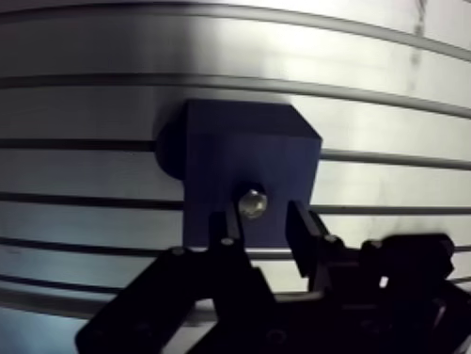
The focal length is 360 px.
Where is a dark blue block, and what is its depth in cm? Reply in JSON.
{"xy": [254, 141], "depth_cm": 18.9}
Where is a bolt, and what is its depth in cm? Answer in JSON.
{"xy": [254, 201], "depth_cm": 19.6}
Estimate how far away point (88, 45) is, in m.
0.229
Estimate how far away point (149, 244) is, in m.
0.305
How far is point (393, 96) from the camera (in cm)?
25.0
